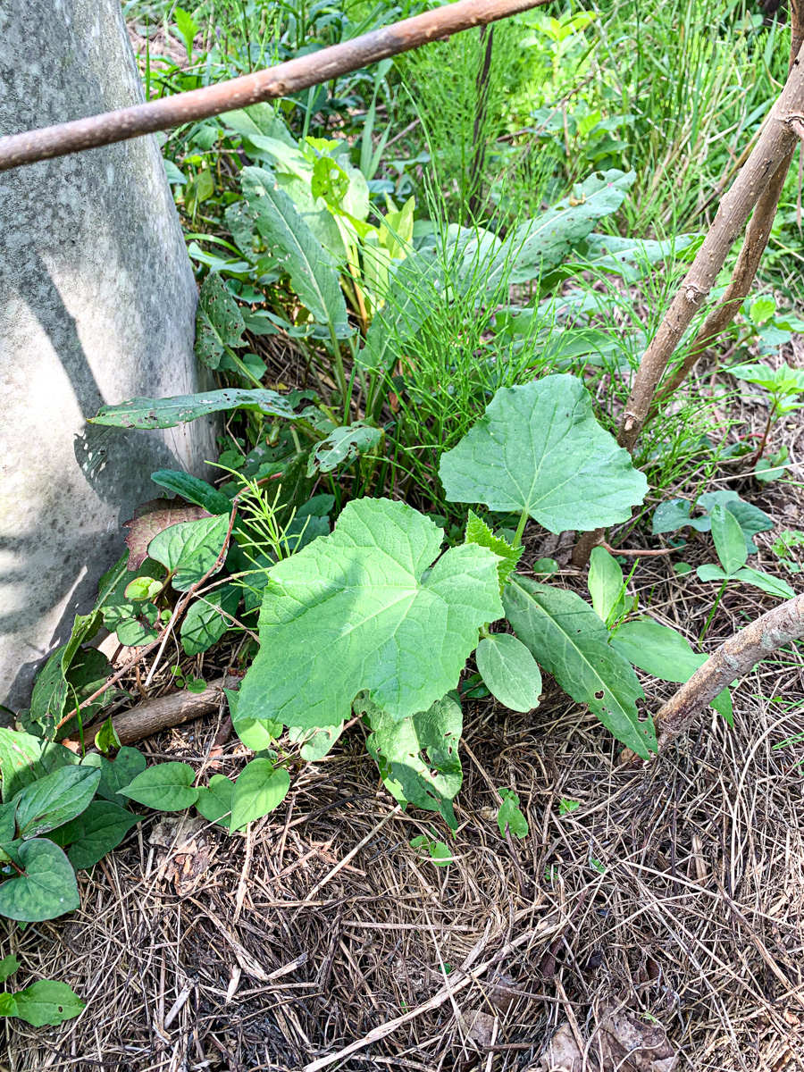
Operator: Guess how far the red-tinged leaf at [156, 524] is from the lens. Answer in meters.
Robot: 0.641
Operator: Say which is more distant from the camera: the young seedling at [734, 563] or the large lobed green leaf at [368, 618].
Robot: young seedling
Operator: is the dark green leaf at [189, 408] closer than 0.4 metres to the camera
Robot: no
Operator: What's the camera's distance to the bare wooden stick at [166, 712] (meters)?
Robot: 0.621
